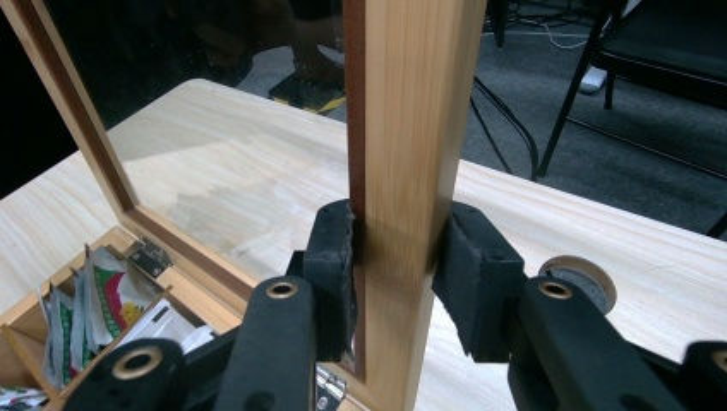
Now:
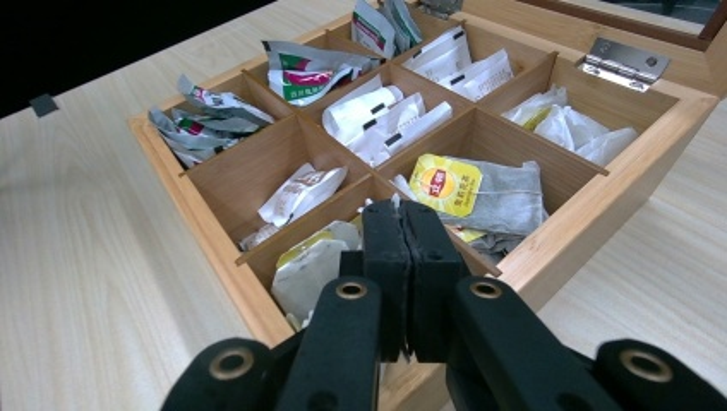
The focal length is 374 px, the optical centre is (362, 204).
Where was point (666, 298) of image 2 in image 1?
out of view
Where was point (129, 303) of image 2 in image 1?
out of view
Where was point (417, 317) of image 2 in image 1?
on the gripper
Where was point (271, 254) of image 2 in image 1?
out of view
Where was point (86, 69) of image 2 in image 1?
out of view
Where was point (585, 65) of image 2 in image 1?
hidden
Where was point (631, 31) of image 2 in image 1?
hidden
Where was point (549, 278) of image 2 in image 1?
out of view
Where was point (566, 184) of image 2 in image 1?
out of view
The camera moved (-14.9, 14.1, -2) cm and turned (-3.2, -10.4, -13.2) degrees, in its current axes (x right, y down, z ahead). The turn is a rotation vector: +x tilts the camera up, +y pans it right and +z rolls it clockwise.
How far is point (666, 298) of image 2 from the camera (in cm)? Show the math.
Match in image 1: out of view, so can't triangulate
Estimated depth ≈ 19.3 cm
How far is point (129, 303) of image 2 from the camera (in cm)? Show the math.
Match in image 1: out of view, so can't triangulate
Estimated depth ≈ 23.2 cm
